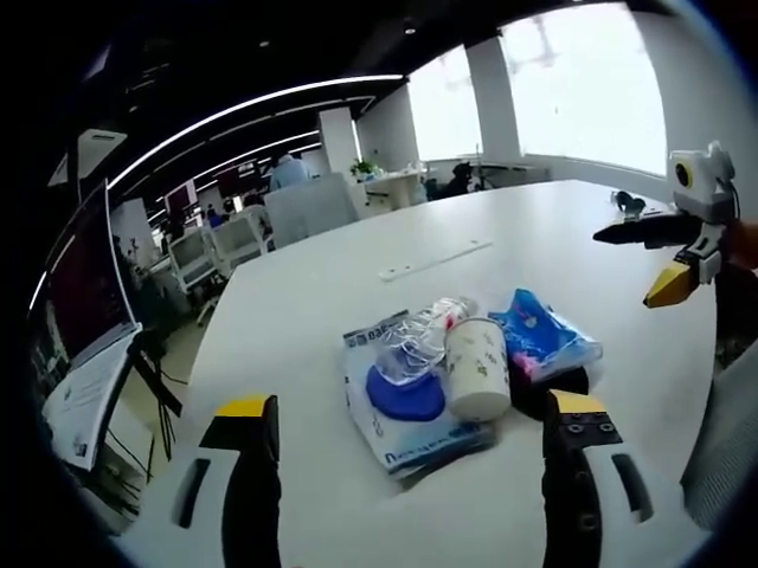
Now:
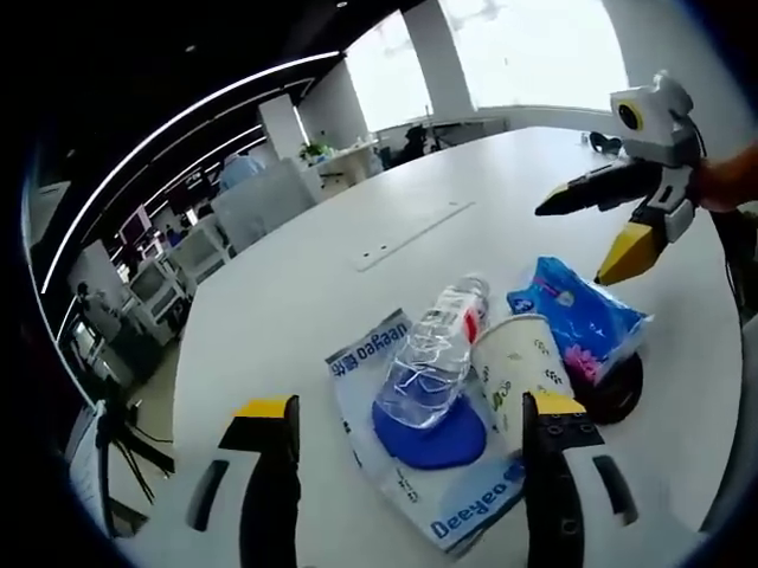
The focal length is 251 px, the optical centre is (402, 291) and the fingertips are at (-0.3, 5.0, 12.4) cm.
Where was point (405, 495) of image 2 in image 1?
[374, 430]
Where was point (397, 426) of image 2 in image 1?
[382, 383]
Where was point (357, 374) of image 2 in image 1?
[364, 348]
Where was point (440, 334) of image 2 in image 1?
[426, 325]
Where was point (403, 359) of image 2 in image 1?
[398, 338]
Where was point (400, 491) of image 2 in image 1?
[371, 427]
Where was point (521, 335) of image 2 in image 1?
[475, 329]
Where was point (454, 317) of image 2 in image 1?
[439, 316]
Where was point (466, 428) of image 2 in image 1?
[431, 397]
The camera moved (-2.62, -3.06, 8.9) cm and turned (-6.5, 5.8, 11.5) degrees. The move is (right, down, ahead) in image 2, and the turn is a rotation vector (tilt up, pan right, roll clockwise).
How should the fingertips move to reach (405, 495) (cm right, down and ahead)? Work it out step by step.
Match in image 1: (374, 430)
Lens distortion: too large to triangulate
Estimated depth ≈ 13.6 cm
Right of the camera ≈ 0.2 cm
Down from the camera ≈ 14.6 cm
From the fingertips = (right, down, depth) - fingertips = (0.2, 14.6, 13.6) - (-0.3, 5.0, 12.4) = (0.5, 9.6, 1.2) cm
Between the fingers? no
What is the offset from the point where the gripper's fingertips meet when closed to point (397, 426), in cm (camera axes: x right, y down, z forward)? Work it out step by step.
Match in image 1: (382, 383)
Lens distortion: too large to triangulate
Estimated depth ≈ 18.2 cm
Right of the camera ≈ -0.5 cm
Down from the camera ≈ 10.9 cm
From the fingertips = (right, down, depth) - fingertips = (-0.5, 10.9, 18.2) - (-0.3, 5.0, 12.4) = (-0.2, 5.9, 5.8) cm
Between the fingers? no
